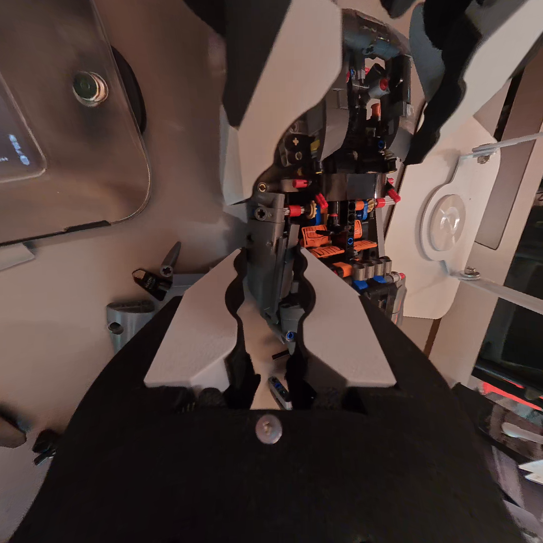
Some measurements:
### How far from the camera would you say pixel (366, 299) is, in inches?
roughly 3.6 inches

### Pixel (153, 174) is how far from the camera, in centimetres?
roughly 13.2 centimetres

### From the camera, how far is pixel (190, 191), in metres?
roughly 0.143 metres

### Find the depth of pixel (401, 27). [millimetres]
roughly 186 millimetres

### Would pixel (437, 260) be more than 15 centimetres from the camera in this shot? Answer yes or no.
yes

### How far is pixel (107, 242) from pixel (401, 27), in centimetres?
roughly 27.6 centimetres

